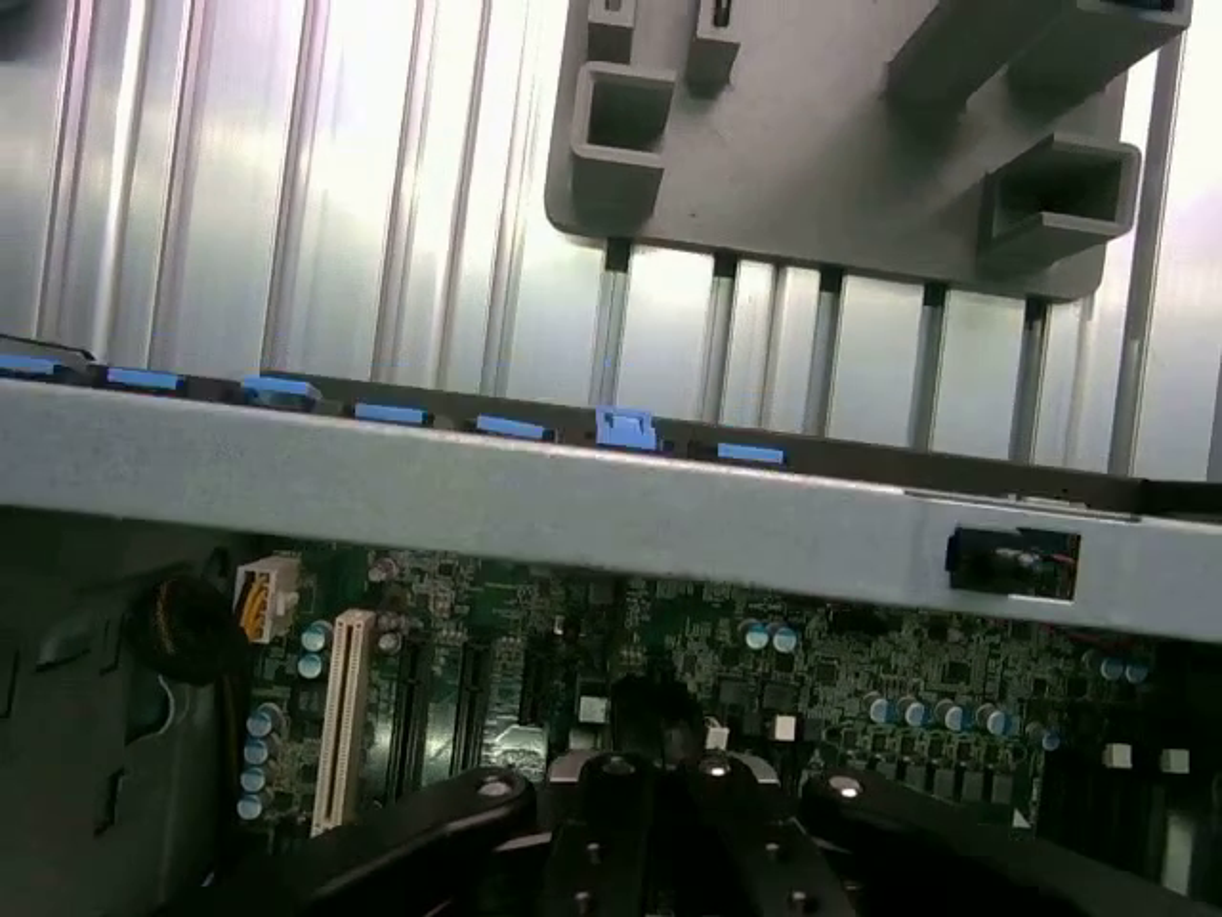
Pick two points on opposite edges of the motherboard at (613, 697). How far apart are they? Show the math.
Actual span ≈ 30.8 cm
Opposite edges: (251, 697), (1144, 697)
Span in the image = 1144 - 251 = 893 px
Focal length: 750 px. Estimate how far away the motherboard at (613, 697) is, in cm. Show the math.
Depth = focal length * actual span / span in the image = 750 * 30.8 / 893 = 25.9 cm
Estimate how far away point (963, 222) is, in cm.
27.5
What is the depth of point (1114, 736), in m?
0.258
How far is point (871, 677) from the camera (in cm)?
25.9
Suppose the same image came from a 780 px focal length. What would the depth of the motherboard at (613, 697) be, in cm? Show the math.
Depth = focal length * actual span / span in the image = 780 * 30.8 / 893 = 26.9 cm
